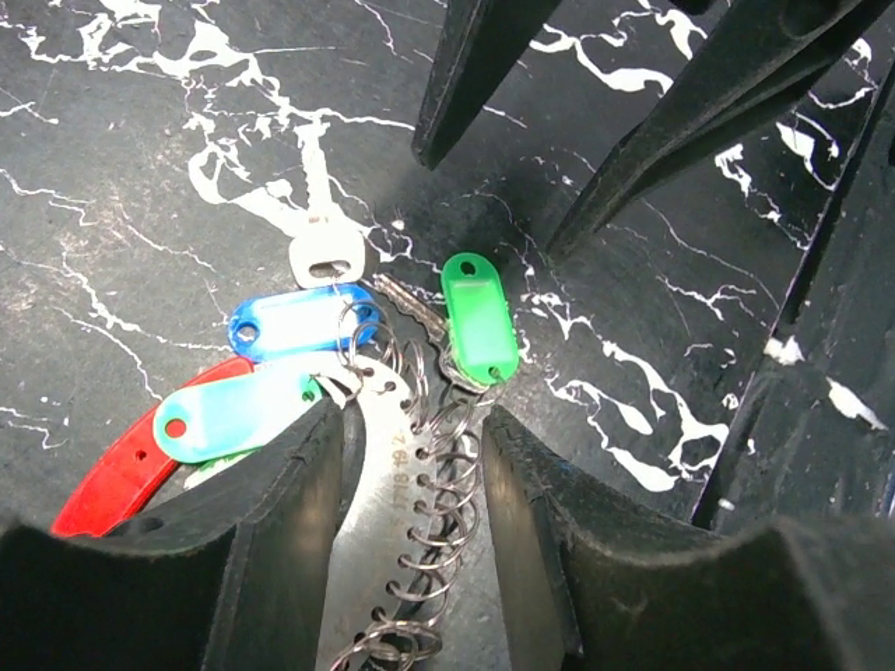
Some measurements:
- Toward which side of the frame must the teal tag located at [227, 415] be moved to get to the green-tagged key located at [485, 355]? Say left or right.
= right
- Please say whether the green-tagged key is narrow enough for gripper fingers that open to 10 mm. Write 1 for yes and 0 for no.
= 0
